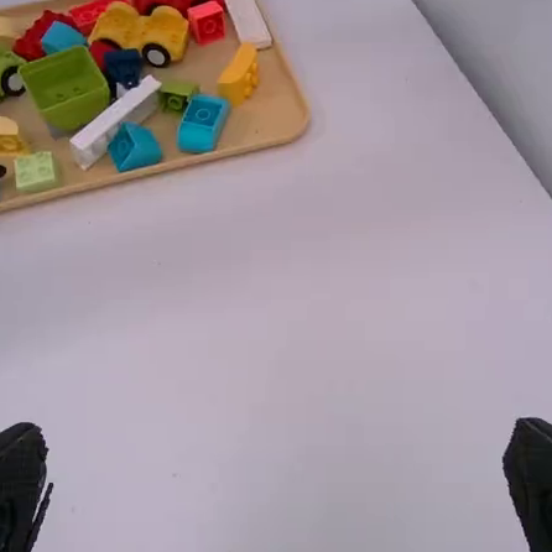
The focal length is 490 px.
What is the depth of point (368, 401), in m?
0.35
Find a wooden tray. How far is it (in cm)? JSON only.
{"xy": [276, 115], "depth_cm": 47.0}
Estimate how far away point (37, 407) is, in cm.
34.4
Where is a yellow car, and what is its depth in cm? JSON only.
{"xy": [157, 35], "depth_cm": 48.5}
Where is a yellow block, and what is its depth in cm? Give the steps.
Position in the image: (238, 82)
Endpoints: (226, 98), (256, 54)
Span in pixels = √((256 − 226)² + (98 − 54)²) = 53 px
Real span ≈ 5.2 cm
Distance = focal length × real span / span in pixels = 490 × 5.2 / 53 = 48.1 cm
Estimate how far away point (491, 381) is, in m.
0.36
